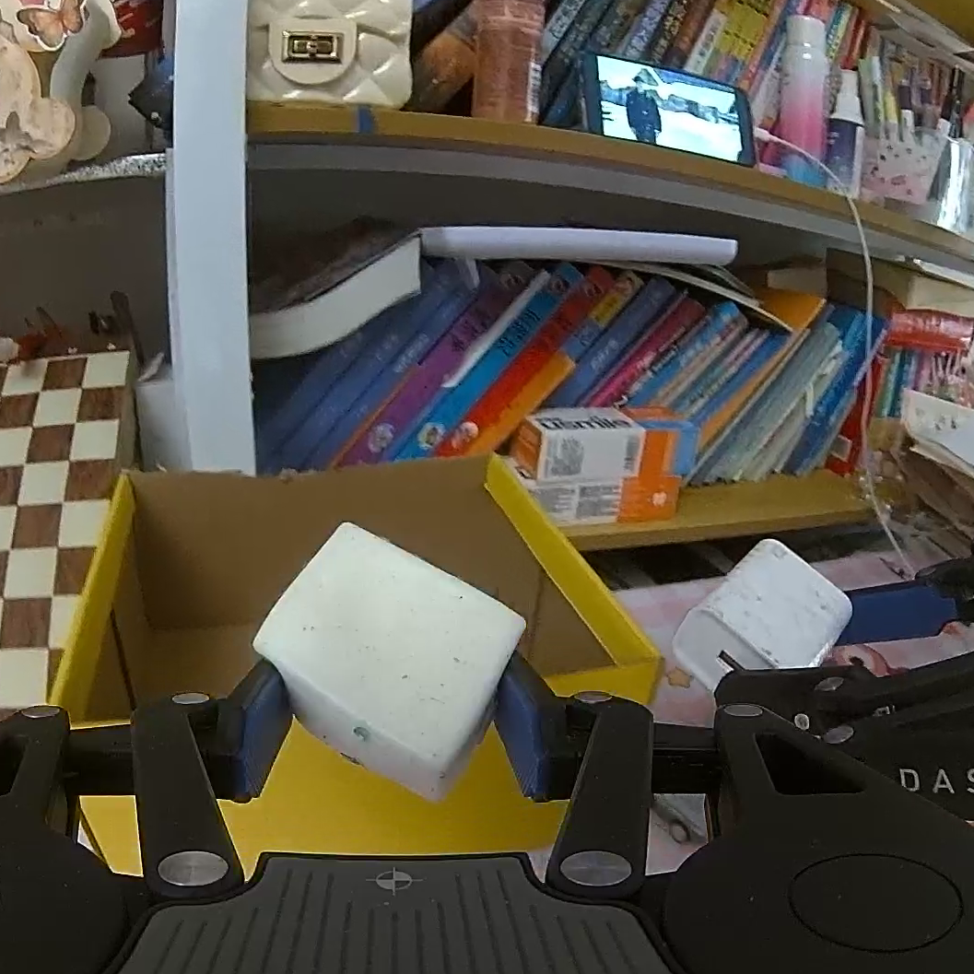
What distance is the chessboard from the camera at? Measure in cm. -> 39.3 cm
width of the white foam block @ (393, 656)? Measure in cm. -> 5.0 cm
